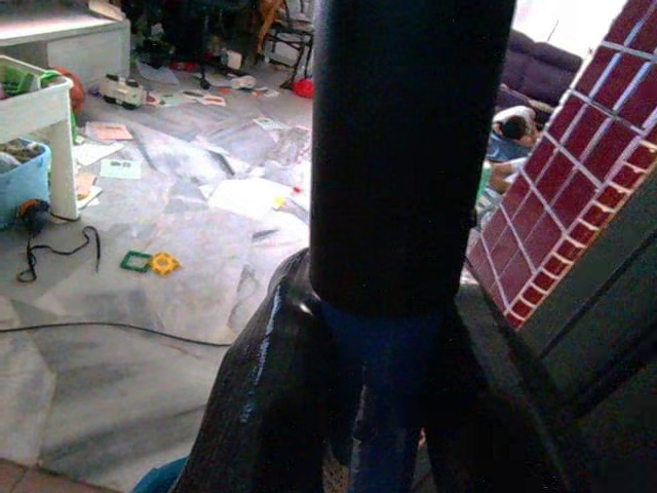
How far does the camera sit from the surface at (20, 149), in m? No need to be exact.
1.10 m
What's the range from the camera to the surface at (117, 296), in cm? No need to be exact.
103 cm
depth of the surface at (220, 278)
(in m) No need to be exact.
1.18 m
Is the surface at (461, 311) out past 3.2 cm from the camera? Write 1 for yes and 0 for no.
1
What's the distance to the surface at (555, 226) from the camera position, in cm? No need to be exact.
40 cm
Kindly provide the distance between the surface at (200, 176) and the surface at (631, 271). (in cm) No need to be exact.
145 cm
